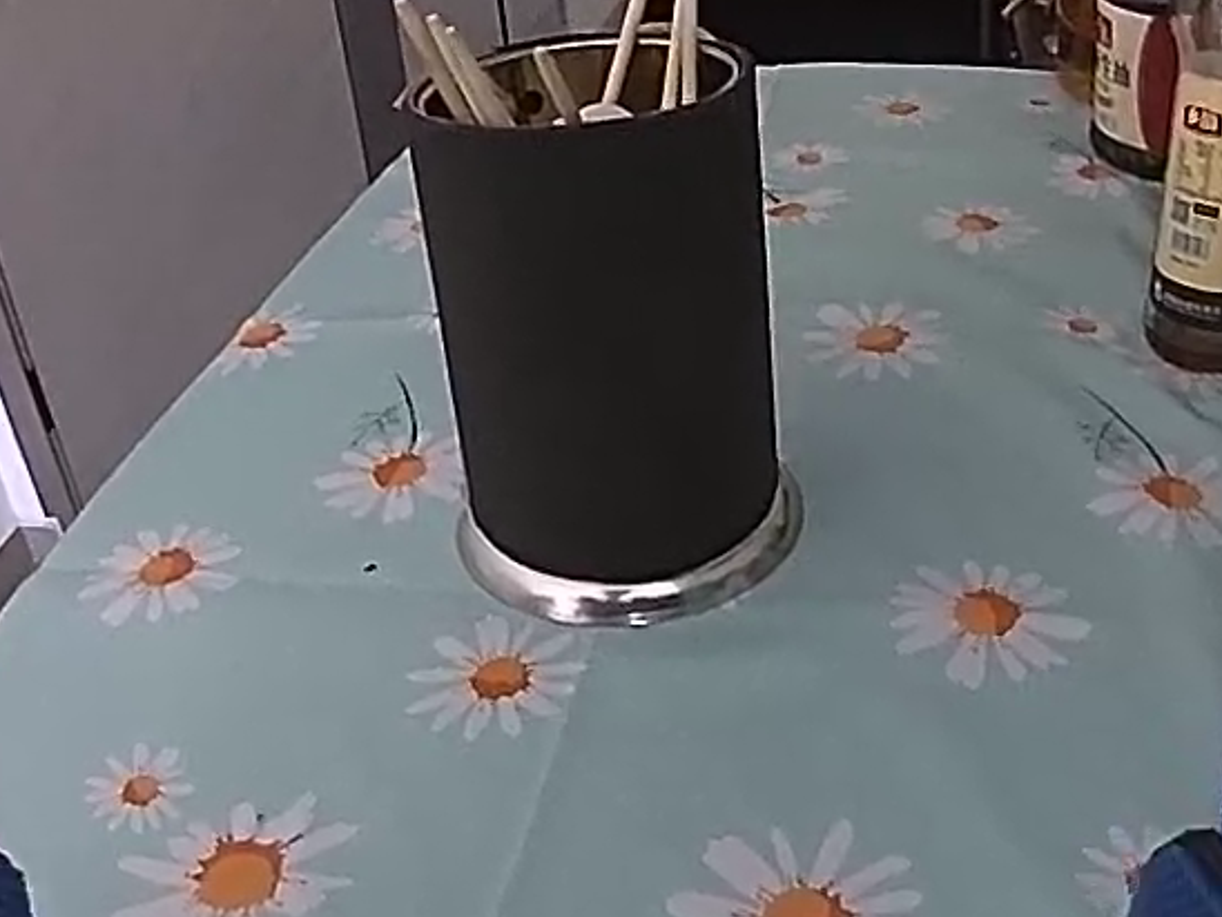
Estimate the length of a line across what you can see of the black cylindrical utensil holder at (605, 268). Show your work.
Real size ≈ 19.3 cm
Edge pixels: (577, 42), (630, 621)
Size in the image = √((630 − 577)² + (621 − 42)²) = 581 px
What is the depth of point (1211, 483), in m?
0.458
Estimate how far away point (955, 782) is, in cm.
36.3
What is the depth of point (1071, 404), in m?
0.510
